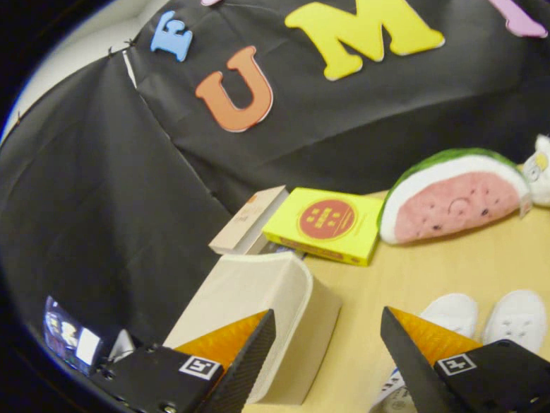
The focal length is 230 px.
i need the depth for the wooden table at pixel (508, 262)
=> Approximately 19.4 cm.
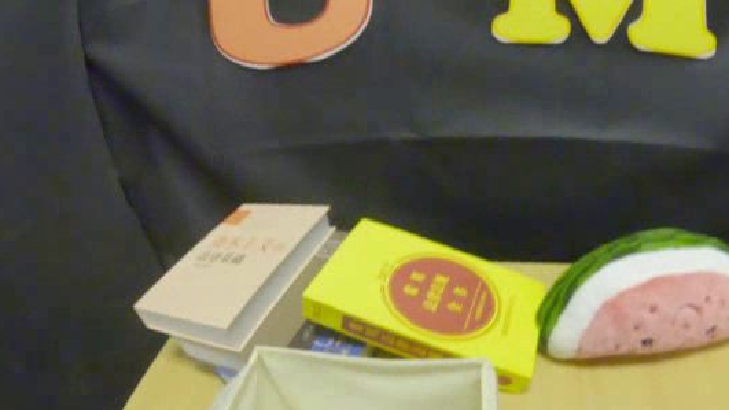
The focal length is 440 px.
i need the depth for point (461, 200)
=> Approximately 63.8 cm.
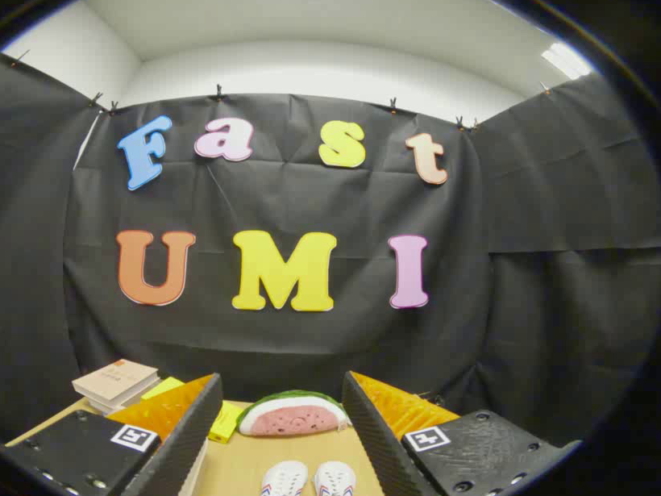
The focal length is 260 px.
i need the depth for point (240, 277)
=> Approximately 79.2 cm.
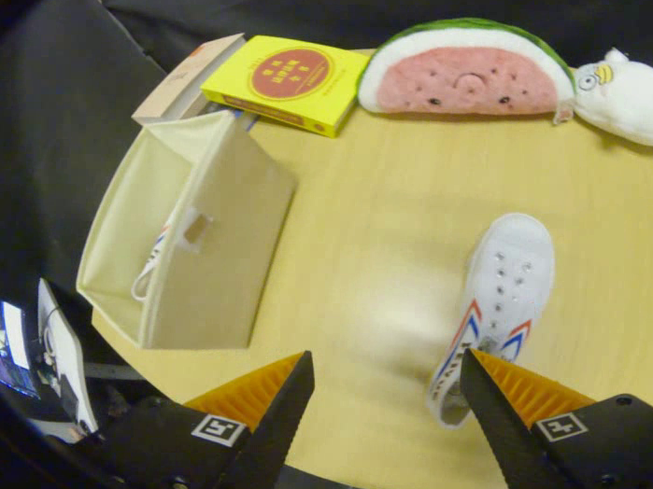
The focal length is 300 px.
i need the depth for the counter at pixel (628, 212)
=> Approximately 21.7 cm.
